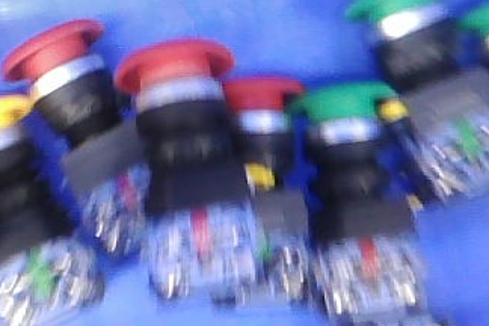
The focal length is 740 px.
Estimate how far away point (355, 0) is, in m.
0.261
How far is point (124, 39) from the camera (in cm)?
27.3
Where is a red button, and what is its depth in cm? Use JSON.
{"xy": [67, 43], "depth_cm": 24.2}
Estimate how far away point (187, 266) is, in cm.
21.5
